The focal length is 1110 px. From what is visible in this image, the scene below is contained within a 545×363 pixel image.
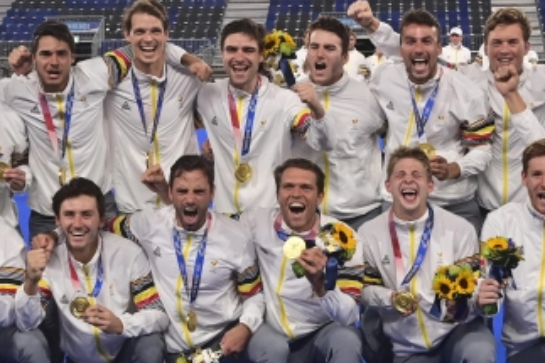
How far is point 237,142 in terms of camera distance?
20.4 feet

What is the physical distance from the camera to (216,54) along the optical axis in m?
29.2

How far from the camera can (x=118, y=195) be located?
650 cm

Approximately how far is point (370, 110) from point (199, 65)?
100 centimetres

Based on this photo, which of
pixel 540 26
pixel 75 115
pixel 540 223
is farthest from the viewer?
pixel 540 26

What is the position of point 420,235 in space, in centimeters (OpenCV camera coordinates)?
(73, 27, 545)

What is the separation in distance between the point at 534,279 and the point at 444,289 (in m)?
0.51

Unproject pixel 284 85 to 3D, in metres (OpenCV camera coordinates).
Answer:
(0.07, -0.58, 6.70)

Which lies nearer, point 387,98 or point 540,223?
point 540,223

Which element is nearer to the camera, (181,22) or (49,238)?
(49,238)

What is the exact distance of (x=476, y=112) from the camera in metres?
6.18

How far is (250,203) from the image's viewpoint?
20.3ft

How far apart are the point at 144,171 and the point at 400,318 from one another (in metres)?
1.81

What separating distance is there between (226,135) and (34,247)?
1336 mm

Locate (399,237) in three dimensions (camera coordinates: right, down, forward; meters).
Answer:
(0.63, 0.28, 5.49)

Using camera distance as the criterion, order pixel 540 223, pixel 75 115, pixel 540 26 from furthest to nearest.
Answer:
pixel 540 26
pixel 75 115
pixel 540 223

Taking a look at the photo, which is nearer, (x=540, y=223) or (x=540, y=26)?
(x=540, y=223)

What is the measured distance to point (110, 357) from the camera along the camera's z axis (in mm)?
5655

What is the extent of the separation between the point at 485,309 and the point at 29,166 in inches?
110

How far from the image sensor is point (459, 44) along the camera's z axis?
64.2 feet

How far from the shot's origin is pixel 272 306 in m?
5.66

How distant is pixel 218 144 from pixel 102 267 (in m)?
1.10

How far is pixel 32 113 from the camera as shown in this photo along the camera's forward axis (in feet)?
21.0
